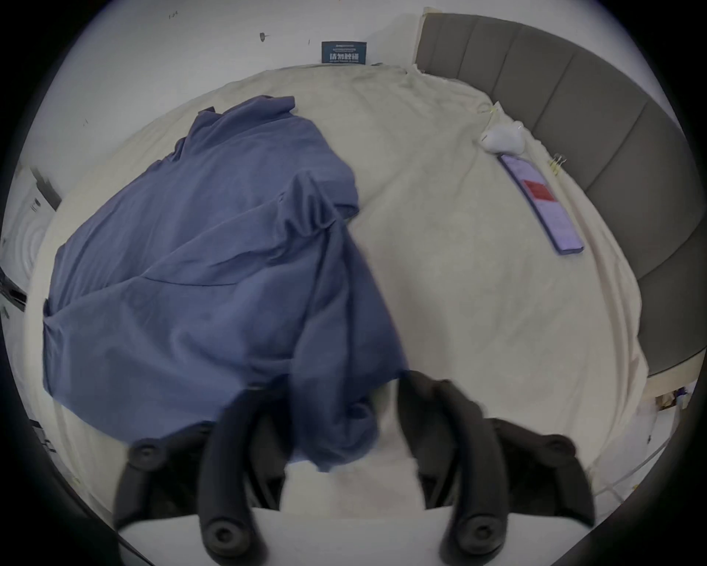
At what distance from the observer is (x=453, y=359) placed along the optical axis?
4.65 inches

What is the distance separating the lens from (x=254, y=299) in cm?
10.8

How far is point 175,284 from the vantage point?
0.396 feet

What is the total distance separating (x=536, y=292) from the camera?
0.455ft

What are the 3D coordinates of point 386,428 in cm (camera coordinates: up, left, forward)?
(-8.4, -1.9, 10.2)

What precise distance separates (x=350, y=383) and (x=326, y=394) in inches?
0.65

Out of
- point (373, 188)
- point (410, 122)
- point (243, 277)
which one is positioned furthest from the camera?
point (410, 122)

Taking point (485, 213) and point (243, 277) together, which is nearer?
point (243, 277)

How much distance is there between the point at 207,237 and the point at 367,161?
15.7cm

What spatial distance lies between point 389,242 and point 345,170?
0.074 meters

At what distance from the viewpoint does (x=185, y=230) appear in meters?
0.138

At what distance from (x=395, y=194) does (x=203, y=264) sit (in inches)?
6.23

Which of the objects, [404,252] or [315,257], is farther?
[404,252]

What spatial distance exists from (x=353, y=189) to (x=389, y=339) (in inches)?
4.26

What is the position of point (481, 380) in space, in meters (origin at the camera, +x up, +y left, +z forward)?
(-0.064, -0.085, 0.113)

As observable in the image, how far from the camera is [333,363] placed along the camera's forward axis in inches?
4.12

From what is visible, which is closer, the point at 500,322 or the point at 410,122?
the point at 500,322

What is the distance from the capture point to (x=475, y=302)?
0.437 ft

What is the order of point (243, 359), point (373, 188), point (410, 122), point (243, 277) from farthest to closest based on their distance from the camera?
point (410, 122), point (373, 188), point (243, 277), point (243, 359)

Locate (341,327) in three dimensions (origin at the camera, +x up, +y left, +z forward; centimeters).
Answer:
(-2.4, 0.7, 11.5)

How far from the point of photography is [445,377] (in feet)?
0.372

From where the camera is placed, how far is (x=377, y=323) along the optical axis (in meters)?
0.121

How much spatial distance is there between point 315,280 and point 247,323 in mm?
46
